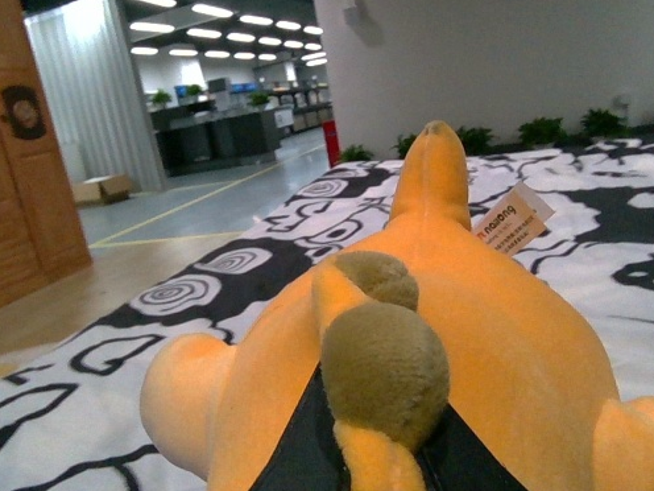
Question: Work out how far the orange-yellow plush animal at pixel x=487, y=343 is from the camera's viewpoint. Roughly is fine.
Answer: roughly 13 cm

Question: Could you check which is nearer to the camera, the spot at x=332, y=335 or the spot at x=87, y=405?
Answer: the spot at x=332, y=335

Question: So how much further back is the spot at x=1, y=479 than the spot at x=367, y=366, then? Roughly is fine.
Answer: roughly 31 cm

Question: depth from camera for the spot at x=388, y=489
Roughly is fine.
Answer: roughly 6 cm

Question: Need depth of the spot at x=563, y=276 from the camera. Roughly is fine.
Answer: roughly 58 cm

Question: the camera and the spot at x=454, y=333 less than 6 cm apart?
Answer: no

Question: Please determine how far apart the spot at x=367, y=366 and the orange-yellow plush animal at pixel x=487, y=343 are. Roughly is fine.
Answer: roughly 6 cm

